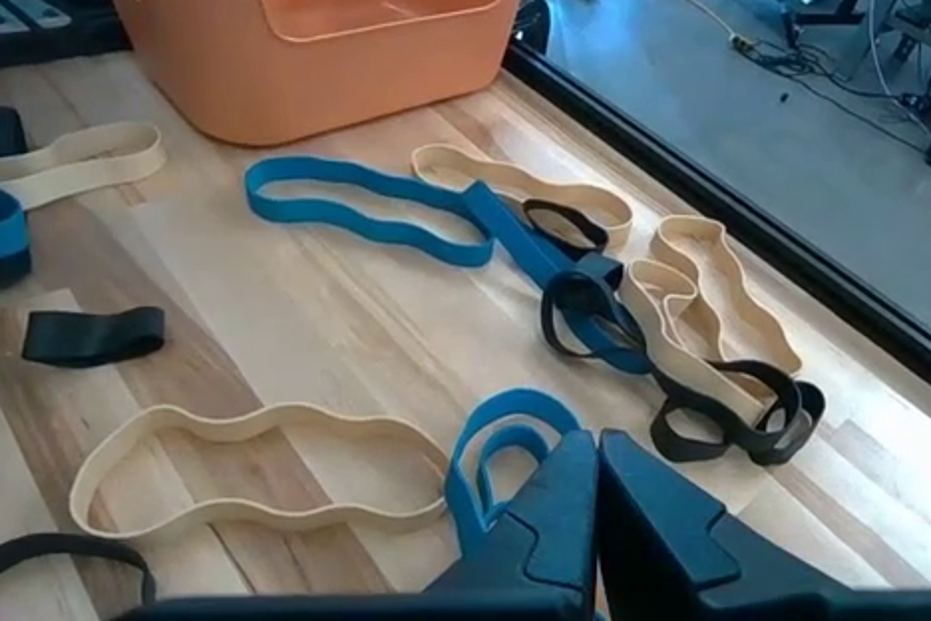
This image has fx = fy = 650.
If the camera turned away from the orange basket seen at x=279, y=64 by mistake, from which edge of the view would the orange basket seen at x=279, y=64 leave, right or left?

left

Someone directly behind the camera, looking where it looks, wants to face the strip. Should they turn left or right?

left

If the arm reached for the image centre instead of the orange basket seen at x=279, y=64, which way would it need to shift to reach the orange basket seen at x=279, y=64, left or right?

left

Is less or more of the strip found on the photo's left half than on its right half?

more

